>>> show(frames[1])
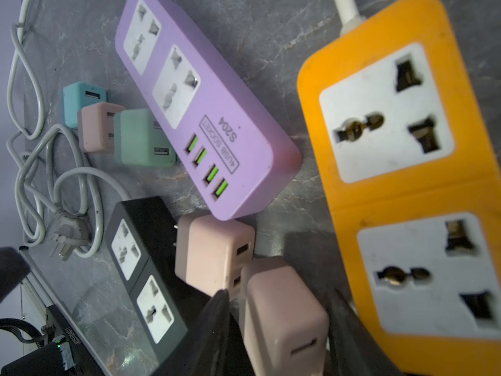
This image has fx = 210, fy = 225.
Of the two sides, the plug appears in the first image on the left.
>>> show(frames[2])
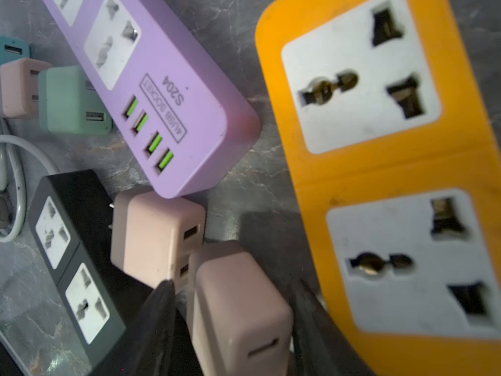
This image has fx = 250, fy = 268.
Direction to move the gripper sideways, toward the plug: left.
